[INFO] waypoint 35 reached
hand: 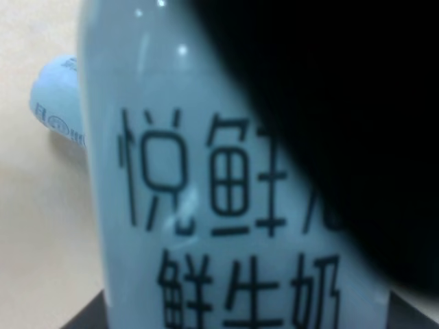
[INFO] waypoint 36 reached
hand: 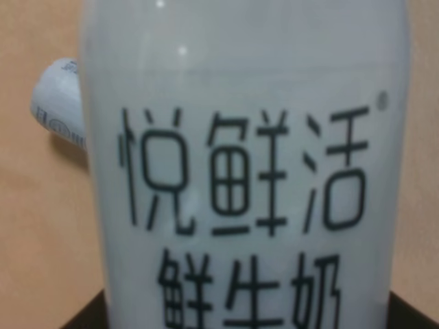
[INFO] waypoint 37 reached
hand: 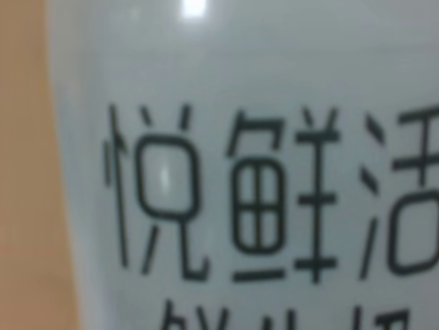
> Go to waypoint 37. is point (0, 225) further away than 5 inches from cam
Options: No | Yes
Yes
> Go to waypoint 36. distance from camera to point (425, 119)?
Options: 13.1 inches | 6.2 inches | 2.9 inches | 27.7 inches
13.1 inches
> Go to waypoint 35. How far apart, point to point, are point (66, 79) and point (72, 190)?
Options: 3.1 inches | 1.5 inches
3.1 inches
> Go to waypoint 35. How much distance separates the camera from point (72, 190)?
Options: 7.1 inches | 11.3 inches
11.3 inches
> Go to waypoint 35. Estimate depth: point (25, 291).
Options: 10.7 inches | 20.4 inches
10.7 inches
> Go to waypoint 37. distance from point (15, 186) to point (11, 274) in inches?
1.2 inches
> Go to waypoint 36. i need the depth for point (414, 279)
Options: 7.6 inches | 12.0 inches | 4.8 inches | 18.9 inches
12.0 inches
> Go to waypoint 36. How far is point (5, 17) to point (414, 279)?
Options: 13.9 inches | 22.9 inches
13.9 inches
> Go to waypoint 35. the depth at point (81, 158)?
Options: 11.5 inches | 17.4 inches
11.5 inches
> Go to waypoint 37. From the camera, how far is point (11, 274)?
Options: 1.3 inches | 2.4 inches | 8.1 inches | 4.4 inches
8.1 inches
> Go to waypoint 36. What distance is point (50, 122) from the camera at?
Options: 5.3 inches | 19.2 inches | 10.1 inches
10.1 inches
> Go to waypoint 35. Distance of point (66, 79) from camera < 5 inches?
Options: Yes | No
No
